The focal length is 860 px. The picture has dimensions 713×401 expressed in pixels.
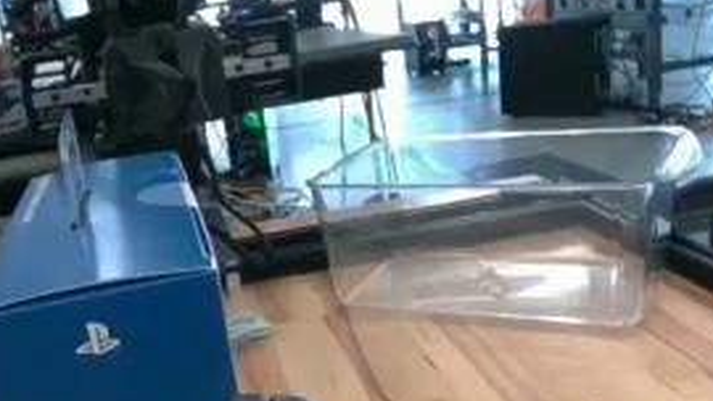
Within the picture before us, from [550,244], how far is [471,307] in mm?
70

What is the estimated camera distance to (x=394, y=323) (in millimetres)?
615

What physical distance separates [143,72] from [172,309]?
0.305 m

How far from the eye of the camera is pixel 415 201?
0.618m

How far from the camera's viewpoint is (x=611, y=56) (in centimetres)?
492.0

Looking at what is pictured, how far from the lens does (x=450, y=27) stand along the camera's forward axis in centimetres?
504.6

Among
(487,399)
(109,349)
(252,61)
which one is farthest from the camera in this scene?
(252,61)

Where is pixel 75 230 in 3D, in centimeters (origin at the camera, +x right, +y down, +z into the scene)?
(-8.5, 0.9, 24.9)

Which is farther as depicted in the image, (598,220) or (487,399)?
(598,220)

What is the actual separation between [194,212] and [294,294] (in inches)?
17.43

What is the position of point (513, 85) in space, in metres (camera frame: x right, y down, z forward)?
(0.807, -0.604, 4.889)

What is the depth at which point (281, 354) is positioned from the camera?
1.909ft

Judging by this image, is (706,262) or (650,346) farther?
(706,262)

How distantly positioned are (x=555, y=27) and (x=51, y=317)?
15.860 ft

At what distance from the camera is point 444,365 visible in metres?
0.546

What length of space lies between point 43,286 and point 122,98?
0.308m

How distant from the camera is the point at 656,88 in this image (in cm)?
477.9

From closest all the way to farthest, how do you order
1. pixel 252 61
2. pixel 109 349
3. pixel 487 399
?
pixel 109 349
pixel 487 399
pixel 252 61

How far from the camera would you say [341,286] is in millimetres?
653

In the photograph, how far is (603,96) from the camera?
4.948 metres

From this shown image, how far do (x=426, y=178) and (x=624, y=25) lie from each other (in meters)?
4.409

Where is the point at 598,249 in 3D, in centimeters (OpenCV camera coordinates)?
(15.0, 3.3, 58.3)

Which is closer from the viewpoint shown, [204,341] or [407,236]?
[204,341]
